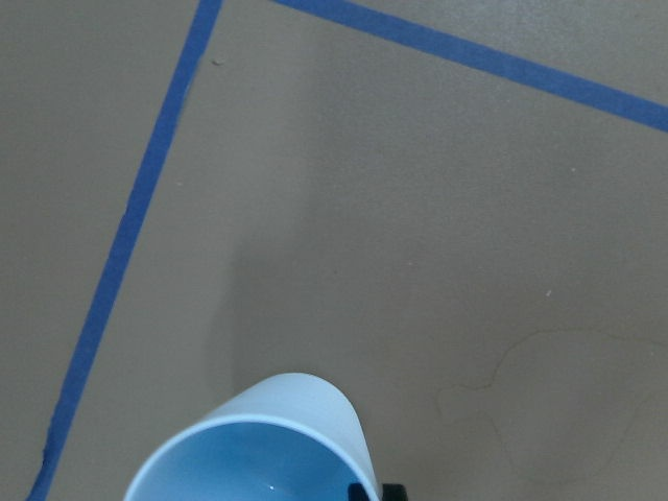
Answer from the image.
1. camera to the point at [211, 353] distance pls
218 mm
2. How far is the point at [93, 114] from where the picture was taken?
219 mm
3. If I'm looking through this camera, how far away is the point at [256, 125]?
215 mm
